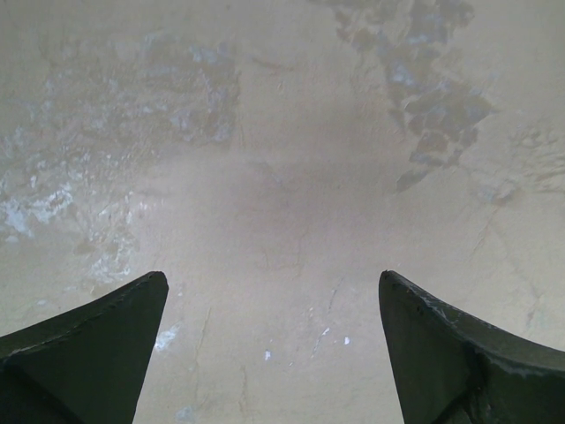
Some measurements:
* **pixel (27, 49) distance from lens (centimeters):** 28.1
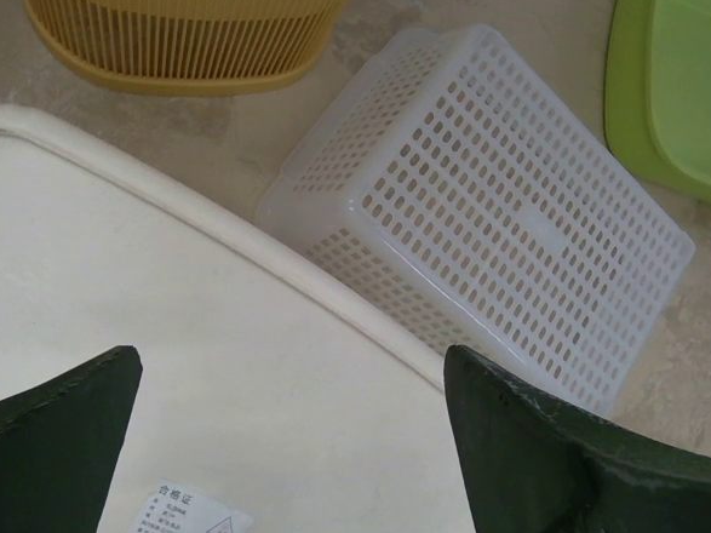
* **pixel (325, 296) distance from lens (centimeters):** 24.1
